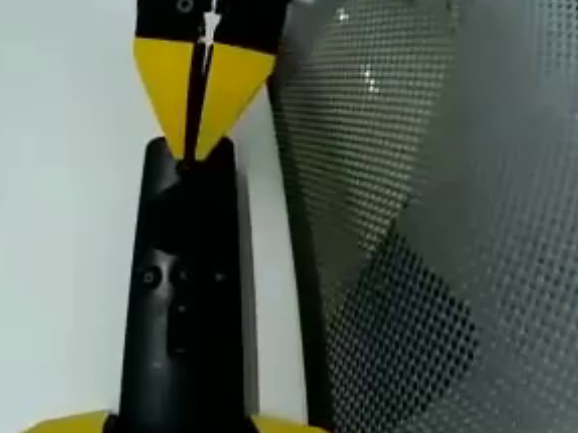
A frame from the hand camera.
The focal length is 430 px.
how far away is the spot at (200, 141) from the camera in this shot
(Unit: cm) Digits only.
15.9
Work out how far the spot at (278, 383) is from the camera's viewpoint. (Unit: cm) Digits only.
14.1
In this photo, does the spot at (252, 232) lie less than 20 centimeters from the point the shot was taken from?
yes
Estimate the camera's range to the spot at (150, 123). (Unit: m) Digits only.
0.198
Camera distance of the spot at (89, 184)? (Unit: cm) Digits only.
17.2
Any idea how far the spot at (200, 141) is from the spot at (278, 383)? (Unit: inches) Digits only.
3.7
